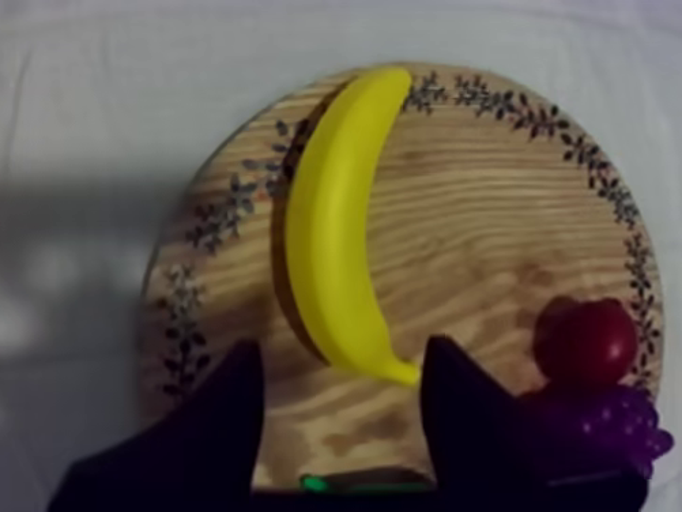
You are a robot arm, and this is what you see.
| viewer distance to pixel (485,187) (m) | 0.291 |
| farther of pixel (72,189) and pixel (388,218) | pixel (388,218) |
| closest between pixel (128,187) and pixel (666,407) | pixel (128,187) |
| pixel (535,98) observed depth (m) | 0.295 |
| estimated depth of pixel (336,66) (m) | 0.276 |
| distance between pixel (128,187) and pixel (336,66) (m) | 0.128 |
